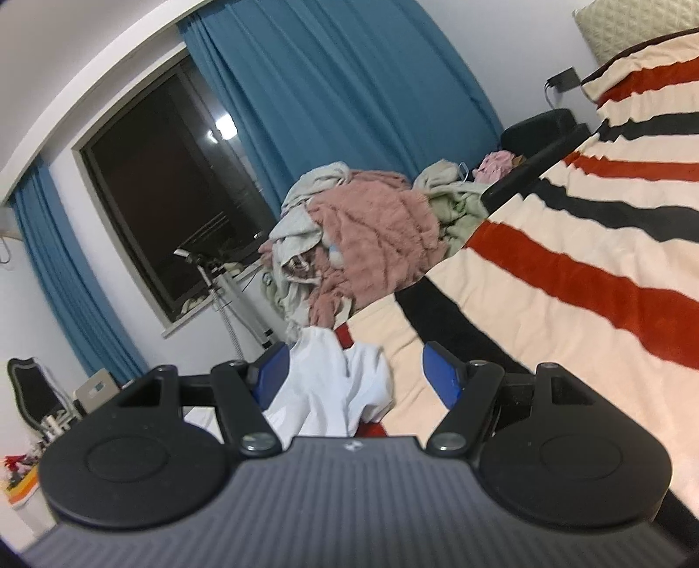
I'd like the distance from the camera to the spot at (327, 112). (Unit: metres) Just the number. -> 1.61
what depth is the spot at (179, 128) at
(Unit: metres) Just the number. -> 1.68
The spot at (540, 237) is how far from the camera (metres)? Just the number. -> 0.53
